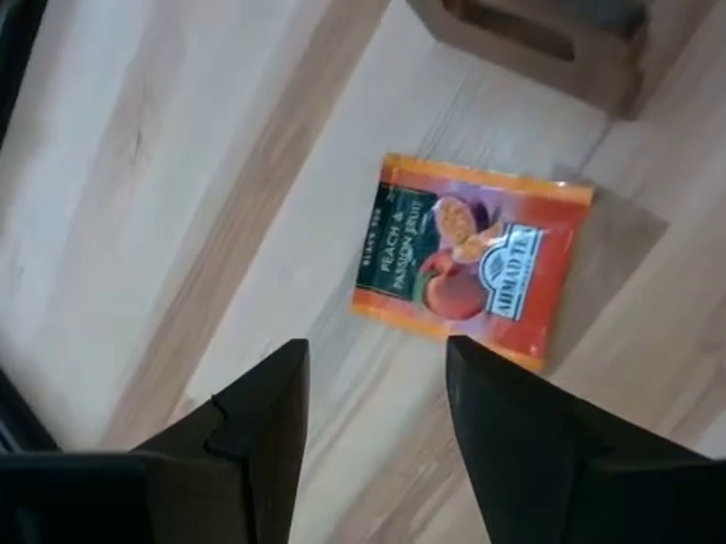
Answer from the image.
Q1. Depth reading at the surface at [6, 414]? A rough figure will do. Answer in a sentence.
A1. The distance between the camera and the surface at [6, 414] comes out to 300 millimeters.

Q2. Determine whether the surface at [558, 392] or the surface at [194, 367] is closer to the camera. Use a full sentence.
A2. Between the surface at [194, 367] and the surface at [558, 392], the nearer to the camera turns out to be the surface at [558, 392].

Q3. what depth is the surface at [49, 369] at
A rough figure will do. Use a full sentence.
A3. The surface at [49, 369] appears at a camera distance of 301 millimeters.

